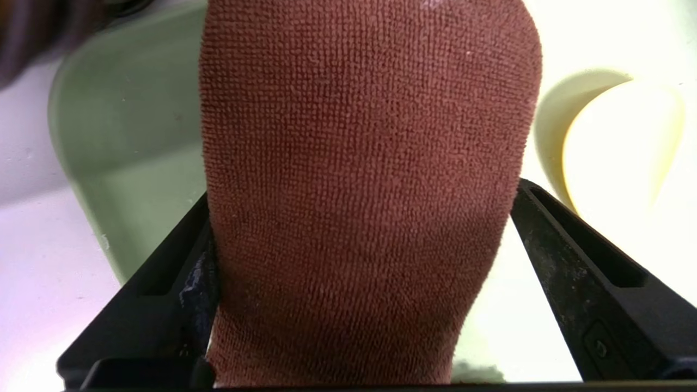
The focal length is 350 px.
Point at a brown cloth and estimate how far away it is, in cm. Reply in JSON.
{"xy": [364, 163], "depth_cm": 7.2}
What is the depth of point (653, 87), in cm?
11.3
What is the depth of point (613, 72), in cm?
12.2
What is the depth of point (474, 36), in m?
0.069
